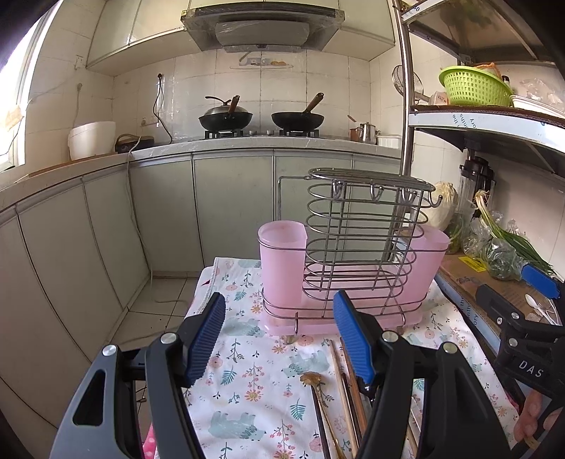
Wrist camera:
Is it pixel column 255, row 238 or pixel column 226, row 370 that's closer to the camera?
A) pixel column 226, row 370
B) pixel column 255, row 238
-> A)
Depth estimate for pixel column 365, row 417, please.
A) 17.9 cm
B) 12.2 cm
-> A)
Figure out the depth difference between pixel column 248, row 109 and the closer pixel column 209, row 174
A) 21.4 cm
B) 60.8 cm
C) 36.1 cm
D) 12.7 cm
-> C)
Camera distance of pixel column 171, row 82?
A) 116.1 cm
B) 54.4 cm
C) 11.9 cm
D) 25.5 cm
-> A)
need distance pixel column 255, row 238 to pixel column 226, row 370
A) 179.9 cm
B) 92.2 cm
-> B)
Let me know the depth of pixel column 152, row 238.
A) 108.9 cm
B) 64.5 cm
-> A)
Kindly provide the distance between pixel column 248, row 109 and pixel column 209, row 174.
A) 72.8 cm
B) 34.3 cm
C) 154.4 cm
-> A)
